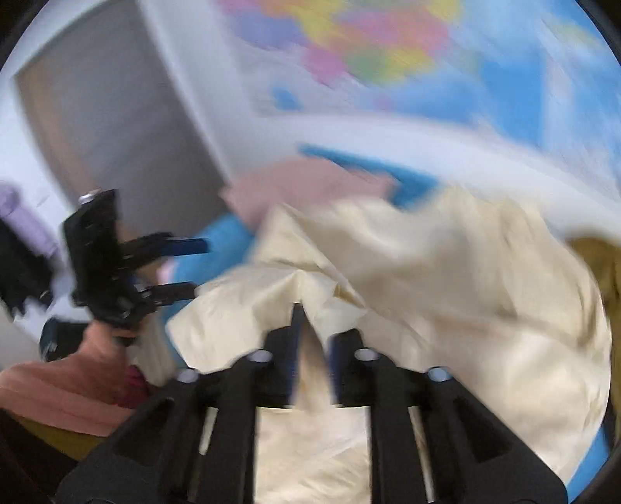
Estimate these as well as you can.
| sensor-to-point at (207, 268) distance | 45.3 cm |
| measured depth of the point at (331, 177) | 44.7 cm |
| distance between the point at (143, 223) and the point at (207, 268) | 113.9 cm |
| depth to the point at (230, 408) | 5.2 cm |
| farther one between the point at (395, 145) and the point at (141, 143) | the point at (141, 143) |
